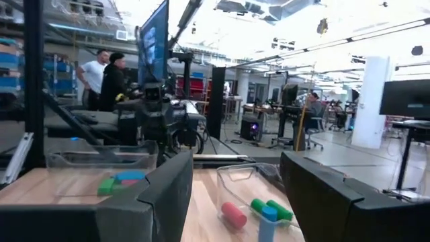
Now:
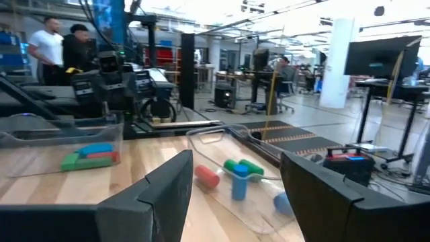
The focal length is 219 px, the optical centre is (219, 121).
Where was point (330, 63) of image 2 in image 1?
[363, 101]
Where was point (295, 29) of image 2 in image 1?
[326, 66]
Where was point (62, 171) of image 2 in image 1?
[98, 194]
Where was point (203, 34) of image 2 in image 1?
[233, 68]
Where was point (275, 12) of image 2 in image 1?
[305, 50]
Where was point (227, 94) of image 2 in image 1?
[253, 126]
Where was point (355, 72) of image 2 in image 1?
[392, 112]
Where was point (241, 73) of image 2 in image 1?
[269, 107]
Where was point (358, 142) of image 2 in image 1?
[398, 188]
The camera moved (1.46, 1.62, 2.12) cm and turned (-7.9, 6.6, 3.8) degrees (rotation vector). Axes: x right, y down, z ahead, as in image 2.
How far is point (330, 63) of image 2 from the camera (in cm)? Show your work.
Same point in image 1: (363, 101)
Lens distortion: small
Corrected for the turn = (363, 101) rotated by (7.9, -6.6, -3.8) degrees = (330, 64)
Parallax in y = 64 - 63 = 1 px, too small to triangulate
Depth ~ 548.6 cm
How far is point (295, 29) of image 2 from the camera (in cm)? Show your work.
Same point in image 1: (326, 66)
Lens distortion: small
Corrected for the turn = (326, 66) rotated by (7.9, -6.6, -3.8) degrees = (296, 30)
Parallax in x = 296 - 295 = 1 px, too small to triangulate
Depth ~ 590.6 cm
